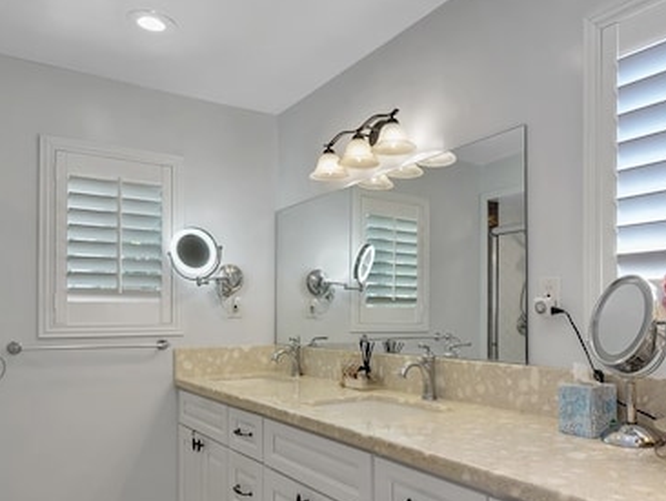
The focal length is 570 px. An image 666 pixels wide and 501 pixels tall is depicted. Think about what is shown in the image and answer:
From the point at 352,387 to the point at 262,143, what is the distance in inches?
63.9

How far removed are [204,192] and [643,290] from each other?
8.01ft

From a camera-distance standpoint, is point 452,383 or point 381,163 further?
point 381,163

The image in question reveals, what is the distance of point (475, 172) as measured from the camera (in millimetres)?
2020

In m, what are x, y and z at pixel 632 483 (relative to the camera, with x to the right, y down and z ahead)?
(0.56, 0.43, 0.95)

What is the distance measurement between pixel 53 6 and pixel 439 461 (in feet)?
7.32

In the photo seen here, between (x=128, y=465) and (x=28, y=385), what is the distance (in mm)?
585

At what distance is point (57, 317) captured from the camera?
285 cm

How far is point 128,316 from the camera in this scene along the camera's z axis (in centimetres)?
298

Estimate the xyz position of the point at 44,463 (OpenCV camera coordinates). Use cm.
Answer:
(-129, 98, 278)

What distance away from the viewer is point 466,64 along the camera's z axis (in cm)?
212

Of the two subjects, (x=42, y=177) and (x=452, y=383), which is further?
(x=42, y=177)

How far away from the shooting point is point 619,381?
1.43 m

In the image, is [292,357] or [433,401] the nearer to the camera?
[433,401]

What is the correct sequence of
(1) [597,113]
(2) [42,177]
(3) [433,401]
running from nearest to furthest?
(1) [597,113], (3) [433,401], (2) [42,177]

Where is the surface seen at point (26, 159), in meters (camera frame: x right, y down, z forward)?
(-1.34, -0.39, 2.89)

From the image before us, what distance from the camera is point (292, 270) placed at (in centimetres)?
320

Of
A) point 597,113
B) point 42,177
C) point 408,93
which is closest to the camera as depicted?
point 597,113

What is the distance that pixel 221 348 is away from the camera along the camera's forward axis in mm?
3169

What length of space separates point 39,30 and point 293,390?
70.4 inches

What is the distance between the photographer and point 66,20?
2553mm

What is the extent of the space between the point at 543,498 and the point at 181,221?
256 cm

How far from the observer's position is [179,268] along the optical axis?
307cm
